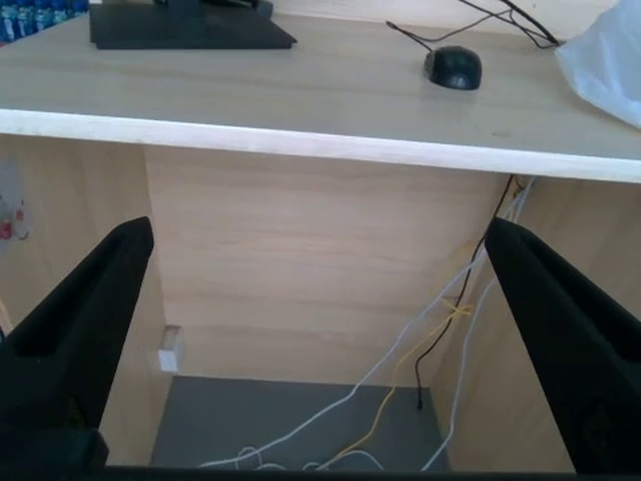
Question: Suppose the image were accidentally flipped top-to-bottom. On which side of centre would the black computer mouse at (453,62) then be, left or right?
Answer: Right

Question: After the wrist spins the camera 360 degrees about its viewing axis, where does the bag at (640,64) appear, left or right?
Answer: Right

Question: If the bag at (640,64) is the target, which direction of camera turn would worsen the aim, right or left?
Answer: Left

